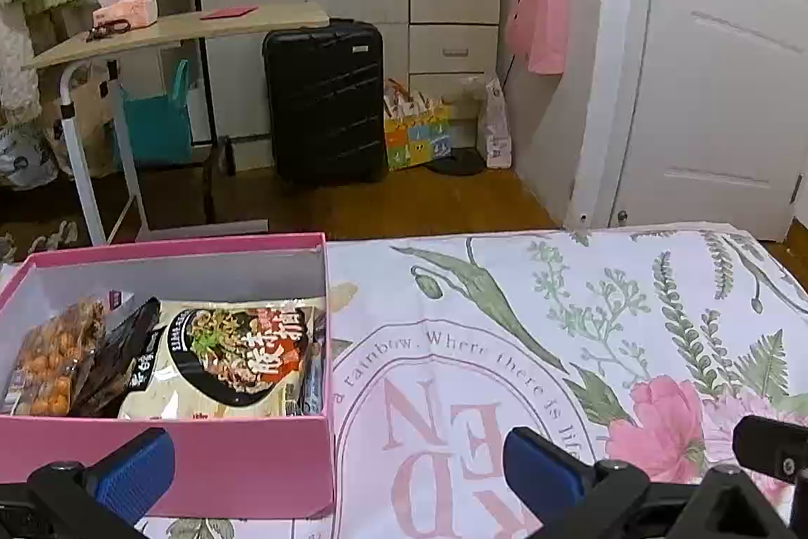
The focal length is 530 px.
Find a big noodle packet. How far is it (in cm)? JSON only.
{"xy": [210, 359], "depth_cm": 36.2}
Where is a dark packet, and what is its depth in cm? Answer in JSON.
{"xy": [100, 395], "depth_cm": 33.7}
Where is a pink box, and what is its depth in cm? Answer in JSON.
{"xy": [238, 468], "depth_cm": 30.5}
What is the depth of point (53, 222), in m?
1.541
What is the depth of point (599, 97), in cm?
119.5
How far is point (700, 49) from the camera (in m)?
1.055
